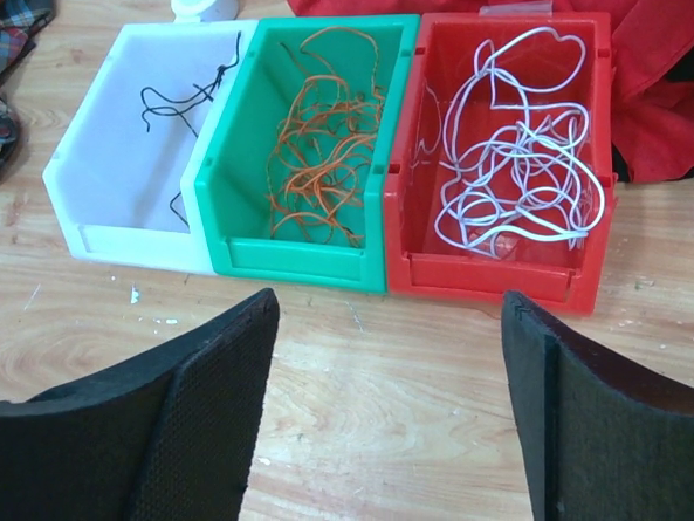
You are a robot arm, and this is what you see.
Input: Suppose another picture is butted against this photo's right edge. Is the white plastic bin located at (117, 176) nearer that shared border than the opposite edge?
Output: no
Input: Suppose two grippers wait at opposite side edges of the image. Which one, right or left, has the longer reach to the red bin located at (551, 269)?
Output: left
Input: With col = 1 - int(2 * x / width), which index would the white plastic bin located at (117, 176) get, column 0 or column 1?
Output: column 1
